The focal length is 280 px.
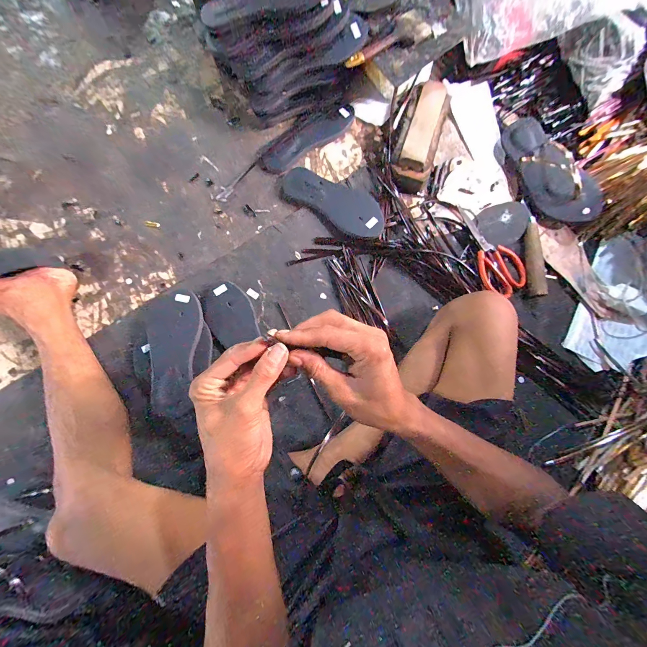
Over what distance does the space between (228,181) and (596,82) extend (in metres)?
0.774

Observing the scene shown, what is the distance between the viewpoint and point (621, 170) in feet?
1.870

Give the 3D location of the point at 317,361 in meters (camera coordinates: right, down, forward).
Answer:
(-0.006, 0.037, 0.270)

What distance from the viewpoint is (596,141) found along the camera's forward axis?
0.575 metres

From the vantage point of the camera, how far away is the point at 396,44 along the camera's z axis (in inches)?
21.52

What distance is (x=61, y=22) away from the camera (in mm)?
677

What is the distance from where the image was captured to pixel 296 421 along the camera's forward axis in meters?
0.524

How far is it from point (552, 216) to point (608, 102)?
0.236 m

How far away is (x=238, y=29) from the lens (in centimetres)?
53.3

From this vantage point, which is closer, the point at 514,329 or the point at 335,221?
the point at 514,329

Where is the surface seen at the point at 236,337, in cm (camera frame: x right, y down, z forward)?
(-16.9, 2.6, 54.3)

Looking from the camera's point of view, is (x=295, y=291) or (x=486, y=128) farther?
(x=486, y=128)

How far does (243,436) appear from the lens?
24.7 cm

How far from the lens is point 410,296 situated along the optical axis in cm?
57.5

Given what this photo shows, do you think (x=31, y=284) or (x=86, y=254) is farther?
(x=86, y=254)

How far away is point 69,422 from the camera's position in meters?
0.455

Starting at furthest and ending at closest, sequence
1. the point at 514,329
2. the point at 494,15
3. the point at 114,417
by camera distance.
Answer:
the point at 494,15
the point at 114,417
the point at 514,329

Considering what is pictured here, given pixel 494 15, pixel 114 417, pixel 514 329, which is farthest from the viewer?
pixel 494 15

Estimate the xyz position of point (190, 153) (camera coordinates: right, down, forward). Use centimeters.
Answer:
(-29.4, -37.5, 61.7)

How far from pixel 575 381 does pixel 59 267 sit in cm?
105.4

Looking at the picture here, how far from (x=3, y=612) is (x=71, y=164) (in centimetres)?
79.0

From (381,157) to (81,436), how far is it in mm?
753

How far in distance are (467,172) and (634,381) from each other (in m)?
0.532
